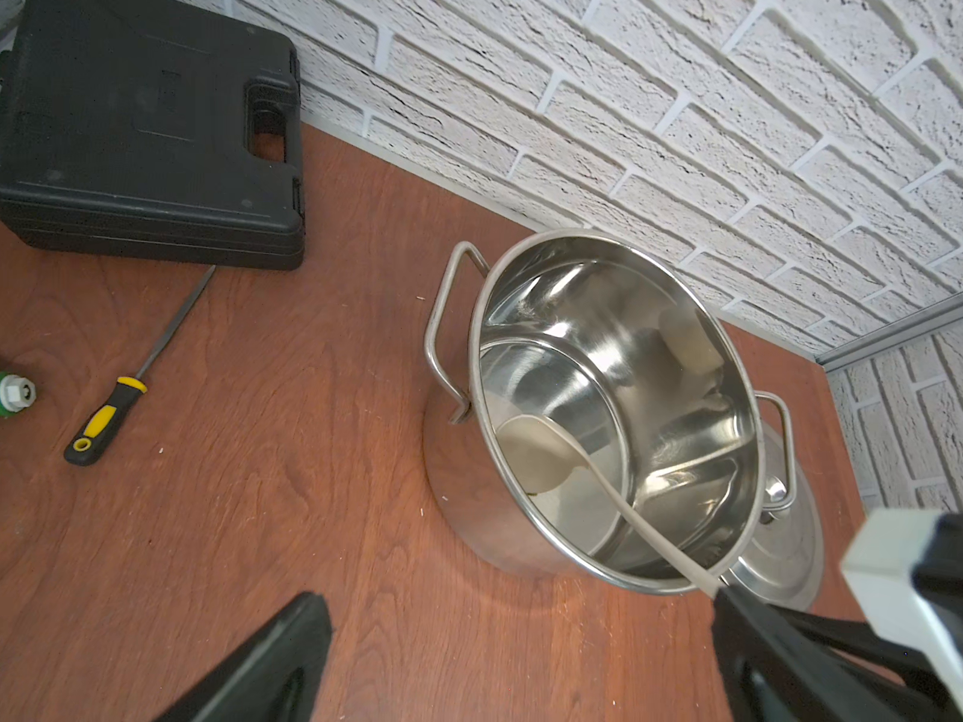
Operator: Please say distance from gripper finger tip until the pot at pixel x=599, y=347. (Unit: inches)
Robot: 14.6 inches
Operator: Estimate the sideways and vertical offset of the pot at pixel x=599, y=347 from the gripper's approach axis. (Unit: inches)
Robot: 3.3 inches to the right; 3.6 inches down
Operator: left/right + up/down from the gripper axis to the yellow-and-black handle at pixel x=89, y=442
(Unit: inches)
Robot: 11.6 inches to the left; 3.0 inches down
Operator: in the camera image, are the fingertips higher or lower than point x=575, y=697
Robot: higher
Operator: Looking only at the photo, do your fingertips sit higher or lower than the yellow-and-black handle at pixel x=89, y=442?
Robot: lower
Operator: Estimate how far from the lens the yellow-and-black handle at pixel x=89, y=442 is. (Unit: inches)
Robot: 10.8 inches
